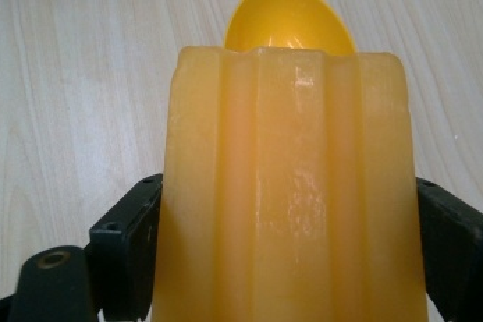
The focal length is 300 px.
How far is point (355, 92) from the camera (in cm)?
8.2
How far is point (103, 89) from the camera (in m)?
0.214
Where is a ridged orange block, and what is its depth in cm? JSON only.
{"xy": [286, 202], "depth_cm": 7.5}
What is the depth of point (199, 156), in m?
0.078
